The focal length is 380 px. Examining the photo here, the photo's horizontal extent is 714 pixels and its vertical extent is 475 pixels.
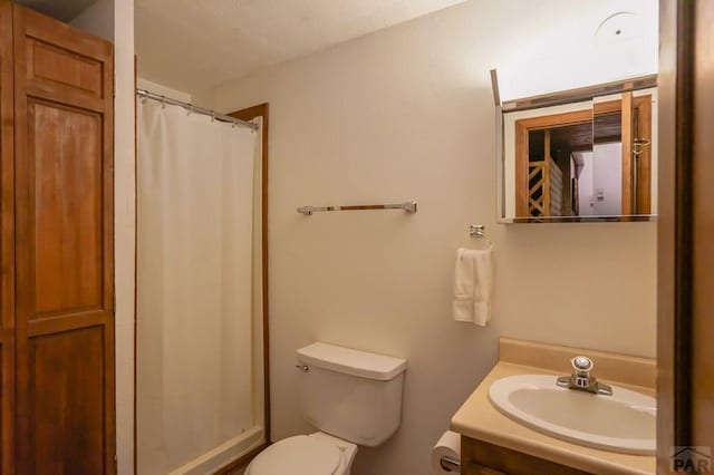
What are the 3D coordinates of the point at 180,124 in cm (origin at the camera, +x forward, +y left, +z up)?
(189, 88, 56)

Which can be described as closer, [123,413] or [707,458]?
[707,458]

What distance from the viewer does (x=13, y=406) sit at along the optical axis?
1148 millimetres

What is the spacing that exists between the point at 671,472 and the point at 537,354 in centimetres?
103

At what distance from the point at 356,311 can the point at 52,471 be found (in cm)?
126

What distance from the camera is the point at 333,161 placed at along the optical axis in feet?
6.53

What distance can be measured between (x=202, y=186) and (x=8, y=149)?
2.96 ft

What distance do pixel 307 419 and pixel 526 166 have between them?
152cm

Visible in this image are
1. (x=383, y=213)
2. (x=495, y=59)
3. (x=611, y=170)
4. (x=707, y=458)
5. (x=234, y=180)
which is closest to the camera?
(x=707, y=458)

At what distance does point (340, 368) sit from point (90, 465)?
37.9 inches

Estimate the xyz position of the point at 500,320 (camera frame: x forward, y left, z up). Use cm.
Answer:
(153, -57, -33)

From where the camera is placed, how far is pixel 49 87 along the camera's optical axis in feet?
4.01

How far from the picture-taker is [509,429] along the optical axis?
3.36 ft

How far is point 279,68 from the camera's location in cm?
218

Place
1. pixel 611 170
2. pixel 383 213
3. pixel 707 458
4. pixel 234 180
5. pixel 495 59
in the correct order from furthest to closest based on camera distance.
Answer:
pixel 234 180 → pixel 383 213 → pixel 495 59 → pixel 611 170 → pixel 707 458

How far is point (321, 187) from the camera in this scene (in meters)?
2.04

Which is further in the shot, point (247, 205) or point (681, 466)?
point (247, 205)

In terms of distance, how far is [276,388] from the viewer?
7.34ft

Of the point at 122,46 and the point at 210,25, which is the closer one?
the point at 122,46

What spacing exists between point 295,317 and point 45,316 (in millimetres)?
1146

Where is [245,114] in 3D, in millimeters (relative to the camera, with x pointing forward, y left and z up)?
(2326, 677, 752)

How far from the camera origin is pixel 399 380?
172cm

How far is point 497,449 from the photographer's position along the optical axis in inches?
41.3
